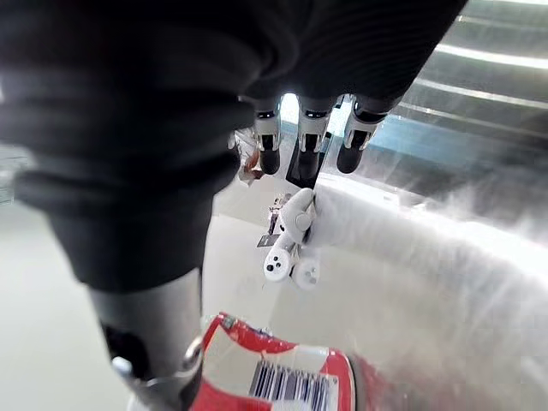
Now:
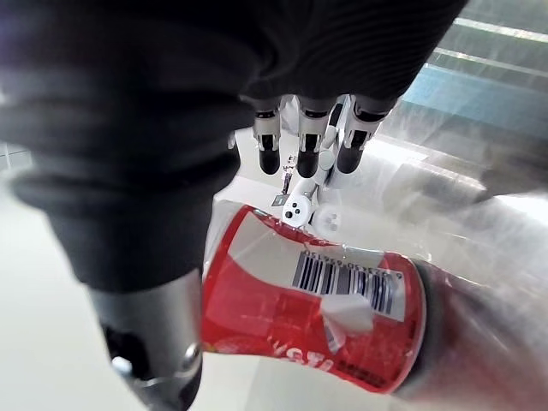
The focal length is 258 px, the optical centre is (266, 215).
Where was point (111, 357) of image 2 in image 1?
on the gripper
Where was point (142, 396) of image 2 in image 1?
on the gripper
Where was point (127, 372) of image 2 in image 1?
on the gripper
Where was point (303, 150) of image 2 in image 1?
on the gripper
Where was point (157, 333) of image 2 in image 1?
on the gripper
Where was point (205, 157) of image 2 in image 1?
on the gripper
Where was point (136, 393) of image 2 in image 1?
on the gripper
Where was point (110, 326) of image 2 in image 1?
on the gripper
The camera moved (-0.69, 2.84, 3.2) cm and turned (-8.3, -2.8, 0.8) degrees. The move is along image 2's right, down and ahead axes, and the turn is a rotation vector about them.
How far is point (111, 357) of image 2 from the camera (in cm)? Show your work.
Same point in image 1: it moves with the camera, so can't triangulate
Depth ~ 6.9 cm
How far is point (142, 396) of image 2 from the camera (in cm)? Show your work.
Same point in image 1: it moves with the camera, so can't triangulate
Depth ~ 7.4 cm
